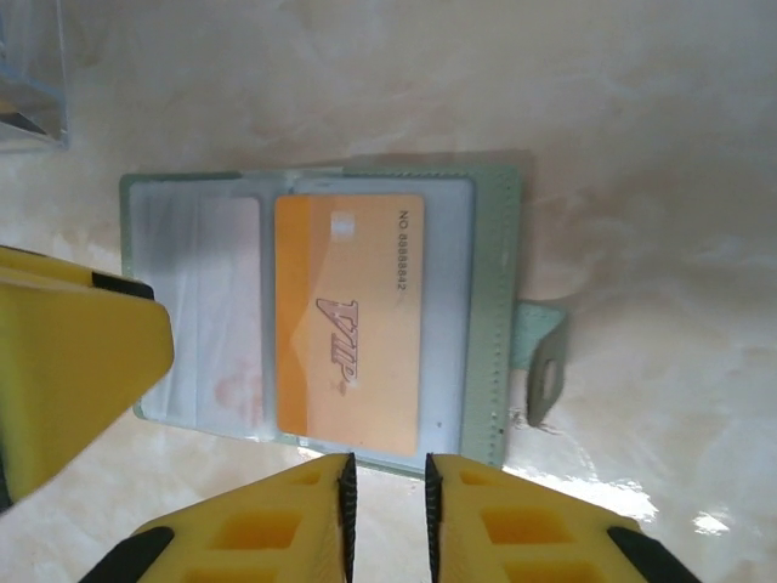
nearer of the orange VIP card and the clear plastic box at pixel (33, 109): the orange VIP card
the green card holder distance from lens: 152 millimetres
